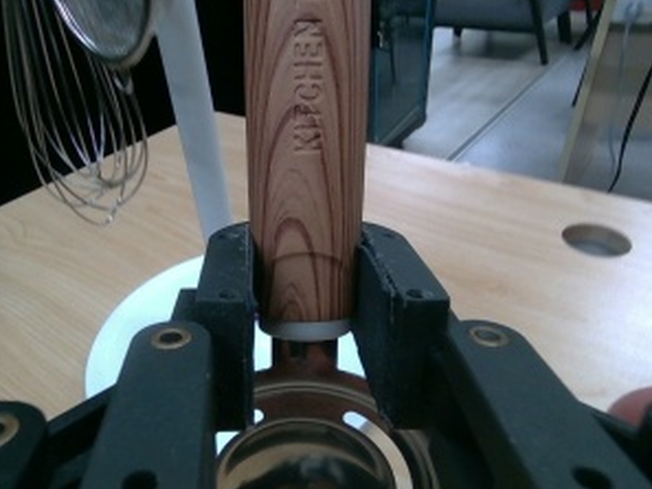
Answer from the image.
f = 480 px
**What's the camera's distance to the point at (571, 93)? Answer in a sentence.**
The camera is 2.48 metres from the point at (571, 93).

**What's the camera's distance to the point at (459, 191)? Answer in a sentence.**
The camera is 0.49 metres from the point at (459, 191).

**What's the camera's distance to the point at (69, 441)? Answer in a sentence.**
The camera is 0.06 metres from the point at (69, 441).

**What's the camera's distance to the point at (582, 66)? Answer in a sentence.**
The camera is 2.79 metres from the point at (582, 66).

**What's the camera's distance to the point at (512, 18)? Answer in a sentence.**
The camera is 2.78 metres from the point at (512, 18).

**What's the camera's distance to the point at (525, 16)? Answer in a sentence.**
The camera is 2.75 metres from the point at (525, 16).

